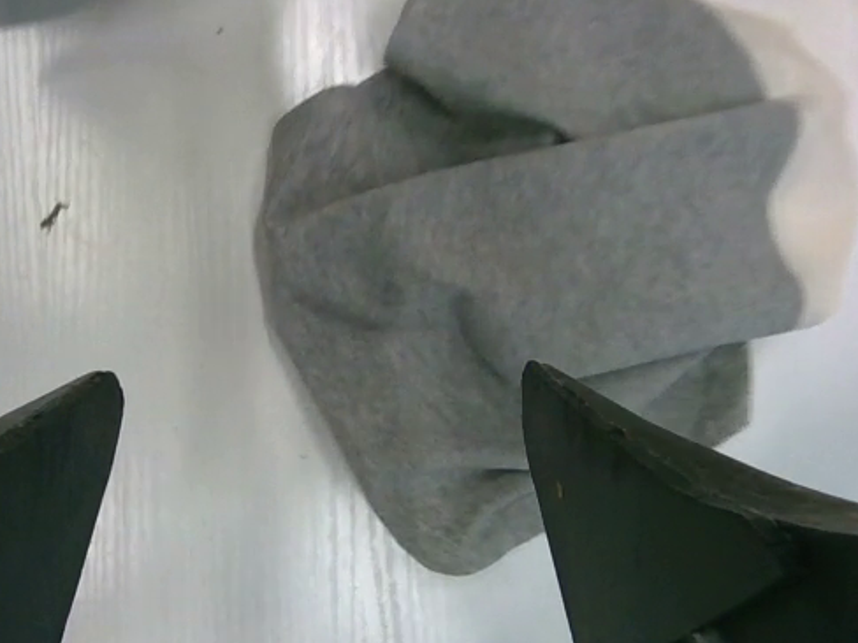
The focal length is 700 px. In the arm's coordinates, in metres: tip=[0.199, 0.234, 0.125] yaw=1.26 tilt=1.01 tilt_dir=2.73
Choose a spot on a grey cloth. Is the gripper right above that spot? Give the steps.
Grey cloth: pixel (547, 181)
Going straight down, the gripper lands at: (285, 384)
Gap right in the picture ≈ 0.098 m
Gap up in the picture ≈ 0.075 m
Picture right, in the arm's axes = (cos(yaw), sin(yaw)) = (cos(1.26), sin(1.26)) = (0.306, 0.952)
Picture up, in the arm's axes = (-sin(yaw), cos(yaw)) = (-0.952, 0.306)
Move = gap right × picture right + gap up × picture up = 0.098 × (0.306, 0.952) + 0.075 × (-0.952, 0.306) = (-0.041, 0.116) m
Target = tip + move = (0.199, 0.234) + (-0.041, 0.116) = (0.158, 0.350) m
Length of the move = √((-0.041)² + 0.116²) = 0.123 m
Lined up (within 0.02 m)? 0.123 ≥ 0.02, so no
